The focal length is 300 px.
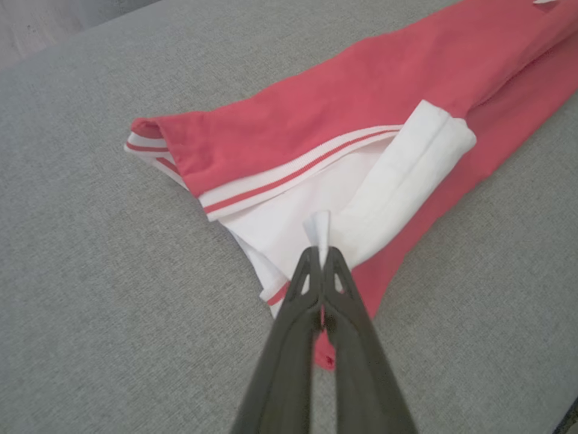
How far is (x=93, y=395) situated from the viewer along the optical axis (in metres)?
0.15

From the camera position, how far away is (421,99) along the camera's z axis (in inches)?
7.66

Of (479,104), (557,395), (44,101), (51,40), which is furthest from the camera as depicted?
(51,40)

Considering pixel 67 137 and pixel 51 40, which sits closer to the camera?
pixel 67 137

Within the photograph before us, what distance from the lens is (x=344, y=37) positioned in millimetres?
250

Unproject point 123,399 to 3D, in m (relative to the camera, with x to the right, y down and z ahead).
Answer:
(-0.082, 0.091, 0.148)

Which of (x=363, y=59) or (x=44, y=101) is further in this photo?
(x=44, y=101)

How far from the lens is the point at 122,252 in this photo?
178mm

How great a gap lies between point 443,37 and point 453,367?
240mm

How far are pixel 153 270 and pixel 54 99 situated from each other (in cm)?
16.8

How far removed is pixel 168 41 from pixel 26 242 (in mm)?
187

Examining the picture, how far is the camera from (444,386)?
0.498 ft

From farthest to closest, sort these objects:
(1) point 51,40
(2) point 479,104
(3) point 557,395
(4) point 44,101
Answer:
(1) point 51,40, (4) point 44,101, (2) point 479,104, (3) point 557,395

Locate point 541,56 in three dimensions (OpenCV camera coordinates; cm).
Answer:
(21.9, -14.1, 23.1)

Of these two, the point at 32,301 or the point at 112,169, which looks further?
the point at 112,169

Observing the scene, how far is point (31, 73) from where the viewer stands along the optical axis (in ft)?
0.84

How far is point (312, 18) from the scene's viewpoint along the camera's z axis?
0.864 feet

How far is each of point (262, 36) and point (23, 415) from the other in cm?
29.4

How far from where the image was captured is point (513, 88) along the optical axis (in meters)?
0.21

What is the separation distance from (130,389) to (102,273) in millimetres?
64

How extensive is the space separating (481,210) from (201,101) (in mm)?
212

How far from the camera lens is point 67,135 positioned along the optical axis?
21.8 centimetres

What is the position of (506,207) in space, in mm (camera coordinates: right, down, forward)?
(151, -7, 189)
